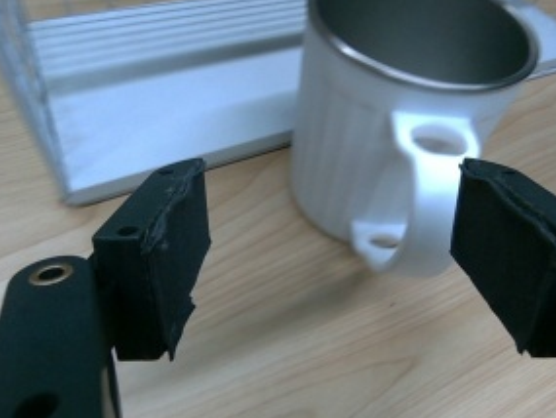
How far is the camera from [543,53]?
0.32 m

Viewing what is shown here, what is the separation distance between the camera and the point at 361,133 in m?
0.15

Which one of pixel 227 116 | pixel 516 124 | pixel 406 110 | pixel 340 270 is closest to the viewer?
pixel 406 110

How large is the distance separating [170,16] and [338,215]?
0.654 feet

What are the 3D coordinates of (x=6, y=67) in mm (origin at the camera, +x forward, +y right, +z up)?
(149, -93, 49)

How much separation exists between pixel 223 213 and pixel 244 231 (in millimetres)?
15

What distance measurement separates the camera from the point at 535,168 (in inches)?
10.02

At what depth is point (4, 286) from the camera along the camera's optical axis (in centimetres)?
18.4

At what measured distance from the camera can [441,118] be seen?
0.448 feet

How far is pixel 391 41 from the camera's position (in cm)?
19.5

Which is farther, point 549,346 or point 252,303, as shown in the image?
point 252,303

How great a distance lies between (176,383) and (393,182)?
0.12 metres

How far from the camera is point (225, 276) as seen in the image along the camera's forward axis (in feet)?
0.64

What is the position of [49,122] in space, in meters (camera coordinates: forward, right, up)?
(0.225, -0.118, 0.045)

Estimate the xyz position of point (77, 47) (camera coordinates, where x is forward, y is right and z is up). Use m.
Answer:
(0.265, -0.124, 0.100)

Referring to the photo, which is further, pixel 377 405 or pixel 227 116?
pixel 227 116

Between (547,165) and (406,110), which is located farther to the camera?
(547,165)

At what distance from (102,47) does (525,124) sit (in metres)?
0.28

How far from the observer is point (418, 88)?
13.1 cm

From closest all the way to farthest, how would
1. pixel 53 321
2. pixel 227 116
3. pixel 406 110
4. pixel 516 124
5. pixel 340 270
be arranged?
1. pixel 53 321
2. pixel 406 110
3. pixel 340 270
4. pixel 227 116
5. pixel 516 124

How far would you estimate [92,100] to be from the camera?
0.24m

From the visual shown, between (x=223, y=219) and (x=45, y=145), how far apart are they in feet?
0.27

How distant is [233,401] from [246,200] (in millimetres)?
97
